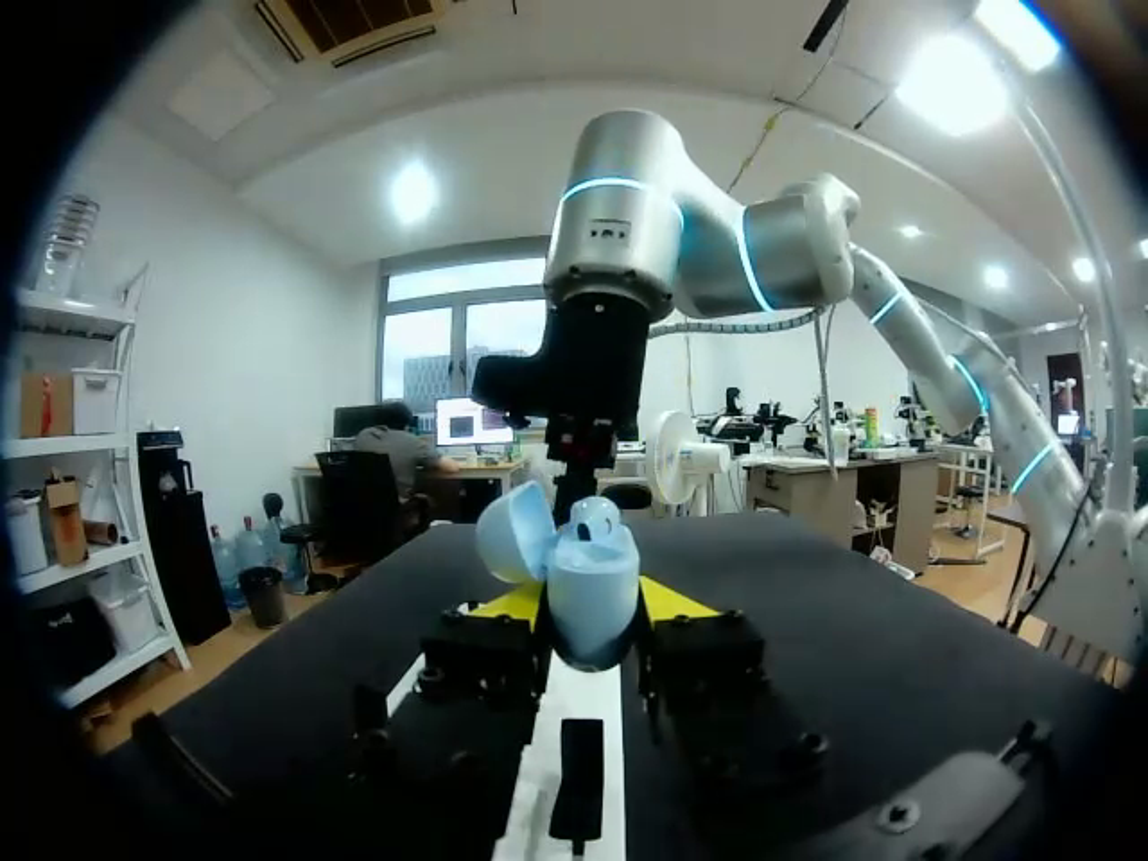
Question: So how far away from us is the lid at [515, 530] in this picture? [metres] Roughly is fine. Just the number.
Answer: 0.10

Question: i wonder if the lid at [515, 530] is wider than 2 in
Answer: Nope

